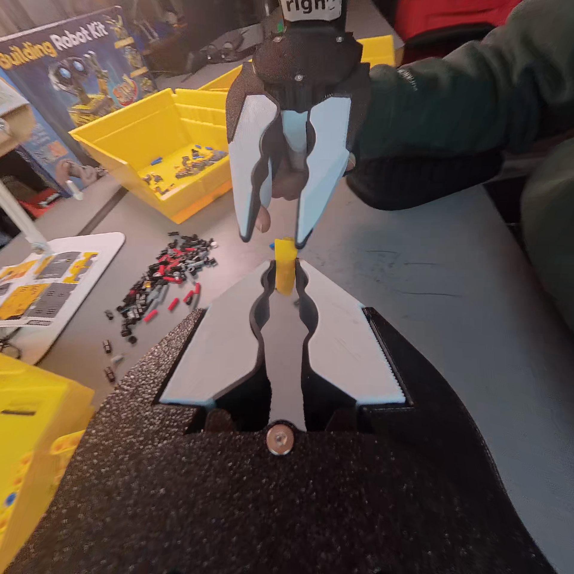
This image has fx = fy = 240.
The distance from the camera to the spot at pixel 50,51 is 0.421 metres.
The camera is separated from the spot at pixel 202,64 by 0.795 metres.
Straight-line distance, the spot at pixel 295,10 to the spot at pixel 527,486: 0.328 metres.
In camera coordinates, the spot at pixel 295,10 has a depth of 0.161 metres.
